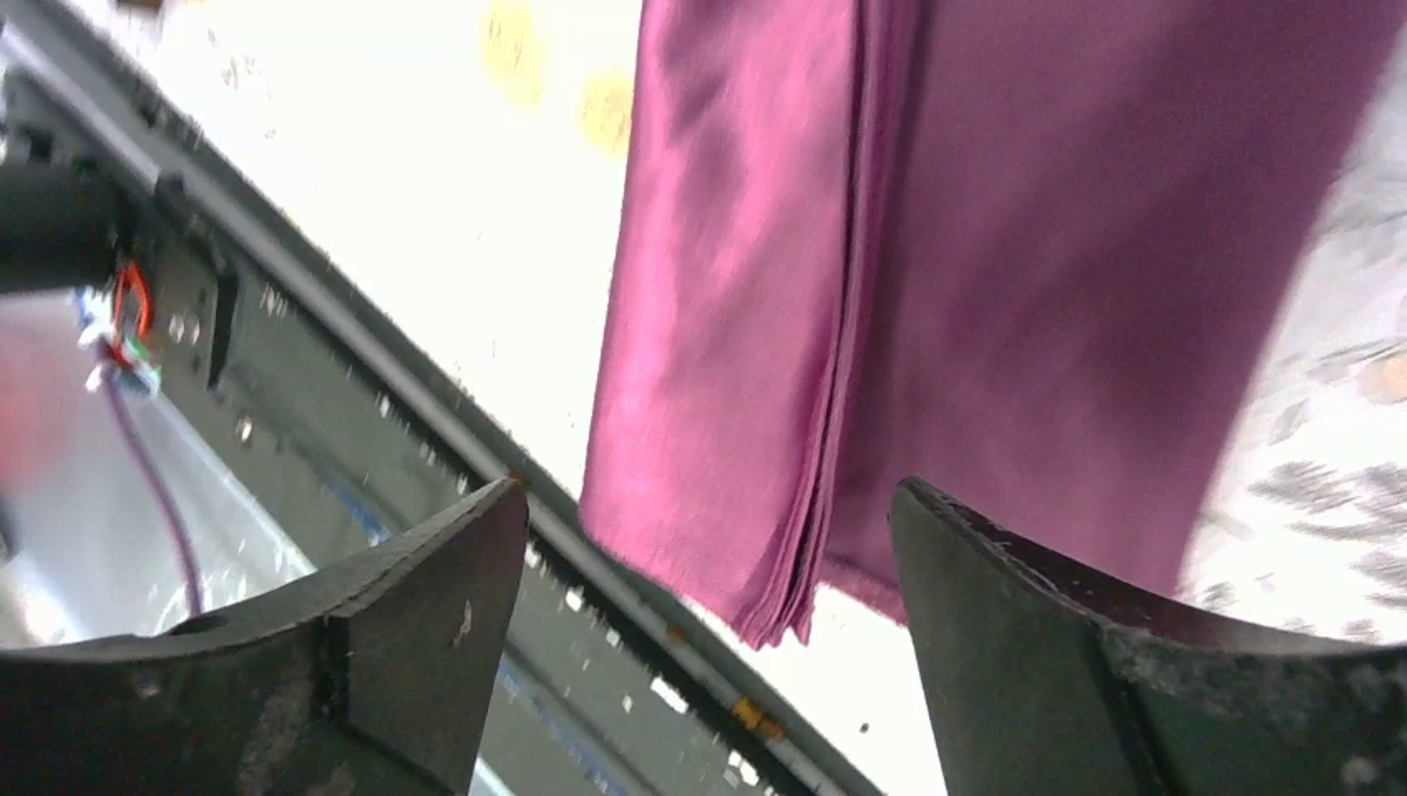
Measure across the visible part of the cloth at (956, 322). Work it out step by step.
Physical span ≈ 15.3 cm
Edges: (608, 322), (1271, 322)
Span in the image = 1271 - 608 = 663 px
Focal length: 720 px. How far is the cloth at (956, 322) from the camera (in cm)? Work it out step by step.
Distance from the camera = focal length * physical span / span in the image = 720 * 15.3 / 663 = 16.6 cm
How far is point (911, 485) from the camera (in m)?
0.14
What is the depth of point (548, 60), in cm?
21.0
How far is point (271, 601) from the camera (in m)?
0.09
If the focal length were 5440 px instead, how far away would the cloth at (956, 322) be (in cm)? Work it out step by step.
Distance from the camera = focal length * physical span / span in the image = 5440 * 15.3 / 663 = 125.5 cm
